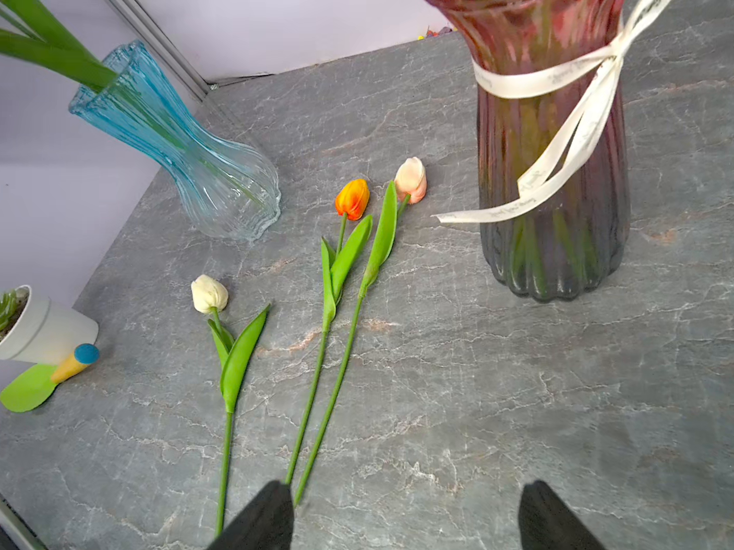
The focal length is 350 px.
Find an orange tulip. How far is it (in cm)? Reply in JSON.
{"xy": [353, 199], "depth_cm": 37.9}
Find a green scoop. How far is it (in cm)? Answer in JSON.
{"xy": [29, 387], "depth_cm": 49.3}
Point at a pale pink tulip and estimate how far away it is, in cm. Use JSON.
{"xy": [410, 179], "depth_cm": 35.6}
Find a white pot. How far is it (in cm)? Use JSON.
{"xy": [22, 326], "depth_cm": 42.6}
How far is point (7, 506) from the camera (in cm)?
42.6
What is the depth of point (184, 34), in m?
0.65
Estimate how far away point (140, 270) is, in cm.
53.7
